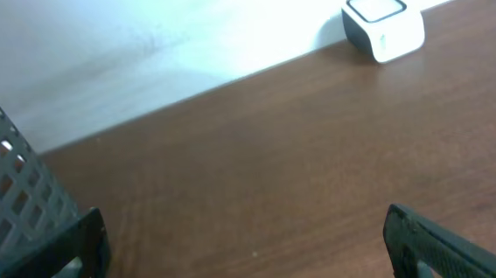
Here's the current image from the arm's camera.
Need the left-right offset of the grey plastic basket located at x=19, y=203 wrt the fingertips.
224 millimeters to the left
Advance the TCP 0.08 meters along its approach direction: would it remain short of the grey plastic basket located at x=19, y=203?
Yes
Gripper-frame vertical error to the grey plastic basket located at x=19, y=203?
122 millimeters down
